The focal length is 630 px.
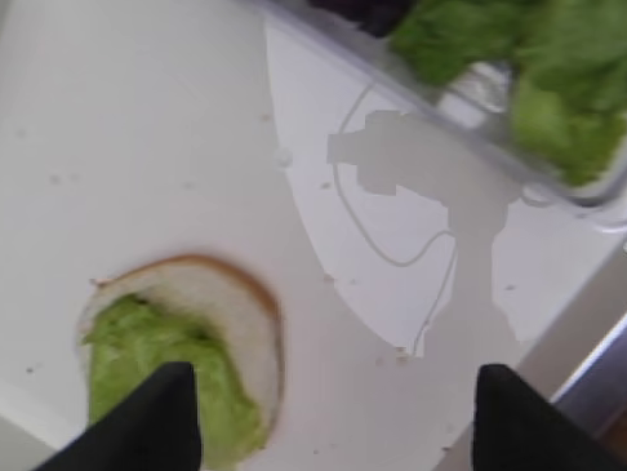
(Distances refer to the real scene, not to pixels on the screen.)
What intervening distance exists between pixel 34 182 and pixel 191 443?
17.9 cm

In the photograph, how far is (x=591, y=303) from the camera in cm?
22.3

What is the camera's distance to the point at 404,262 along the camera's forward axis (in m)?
0.233

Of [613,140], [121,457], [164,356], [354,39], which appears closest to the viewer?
[121,457]

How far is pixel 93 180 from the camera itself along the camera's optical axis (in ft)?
0.827

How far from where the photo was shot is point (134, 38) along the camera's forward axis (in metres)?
0.232

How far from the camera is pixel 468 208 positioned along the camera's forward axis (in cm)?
22.2

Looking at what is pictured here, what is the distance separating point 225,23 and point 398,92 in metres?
0.065

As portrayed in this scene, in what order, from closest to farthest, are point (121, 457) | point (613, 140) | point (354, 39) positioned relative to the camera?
1. point (121, 457)
2. point (613, 140)
3. point (354, 39)

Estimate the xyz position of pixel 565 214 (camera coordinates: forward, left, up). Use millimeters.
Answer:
(216, -87, 7)

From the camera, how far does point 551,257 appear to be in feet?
0.725

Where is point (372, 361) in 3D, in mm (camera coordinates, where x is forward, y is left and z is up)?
(248, -23, -50)

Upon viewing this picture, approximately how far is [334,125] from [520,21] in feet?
0.234

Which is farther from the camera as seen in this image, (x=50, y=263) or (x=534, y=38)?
(x=50, y=263)

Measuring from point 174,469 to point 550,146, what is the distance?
13.6 cm

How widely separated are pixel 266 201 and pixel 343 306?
5.0 cm

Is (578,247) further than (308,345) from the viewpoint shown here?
No

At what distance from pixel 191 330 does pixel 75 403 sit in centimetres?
8.9

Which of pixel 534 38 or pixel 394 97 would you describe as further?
pixel 394 97

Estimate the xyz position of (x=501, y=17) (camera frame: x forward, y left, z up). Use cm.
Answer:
(18.8, -5.6, 6.5)

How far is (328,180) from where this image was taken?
0.757 feet

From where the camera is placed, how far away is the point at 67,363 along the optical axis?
281mm

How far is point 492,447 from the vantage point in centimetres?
10.5
